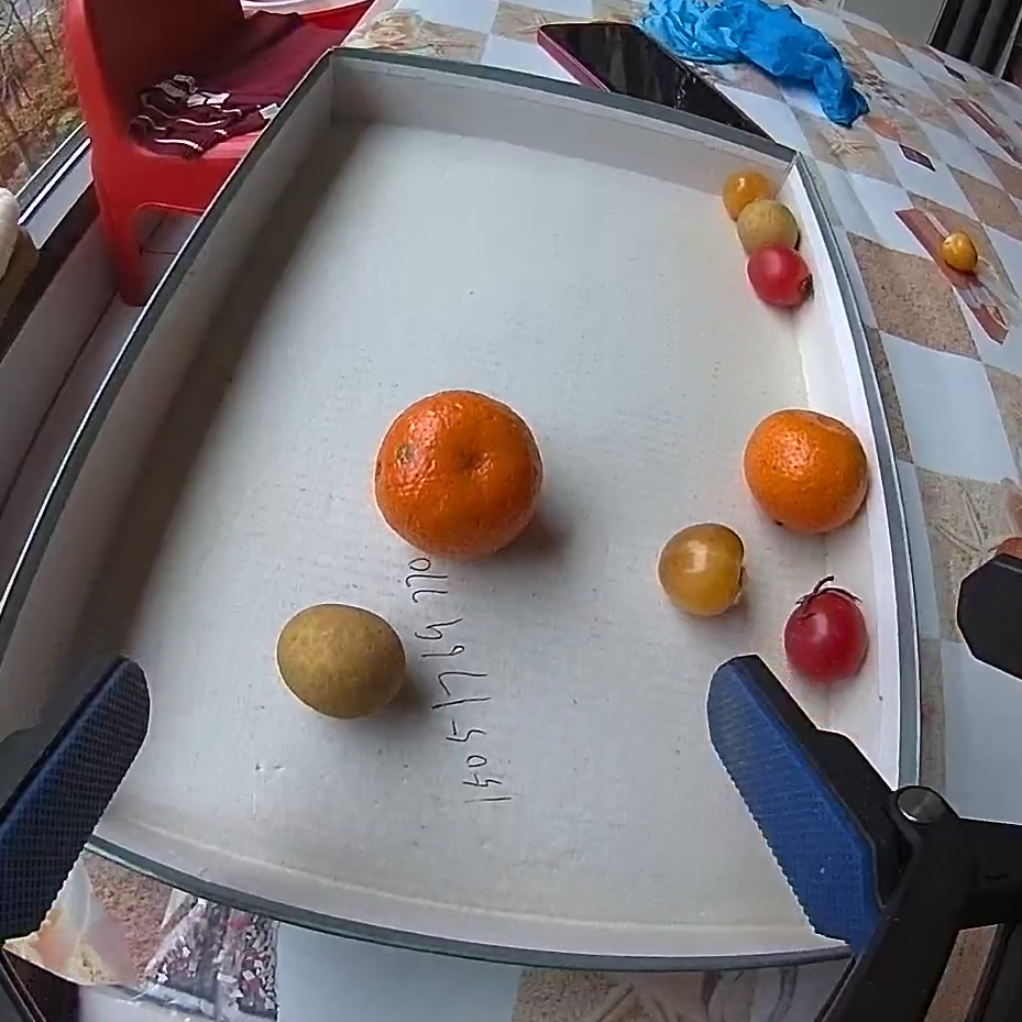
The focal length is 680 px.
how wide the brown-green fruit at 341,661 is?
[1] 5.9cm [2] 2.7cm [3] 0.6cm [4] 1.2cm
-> 2
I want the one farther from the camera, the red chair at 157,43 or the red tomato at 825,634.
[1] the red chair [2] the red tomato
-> 1
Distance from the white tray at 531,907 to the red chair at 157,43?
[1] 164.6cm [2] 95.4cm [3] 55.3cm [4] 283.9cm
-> 2
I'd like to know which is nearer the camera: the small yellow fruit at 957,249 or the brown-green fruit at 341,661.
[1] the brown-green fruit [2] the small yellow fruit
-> 1
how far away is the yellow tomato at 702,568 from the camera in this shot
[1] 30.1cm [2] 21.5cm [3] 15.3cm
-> 3
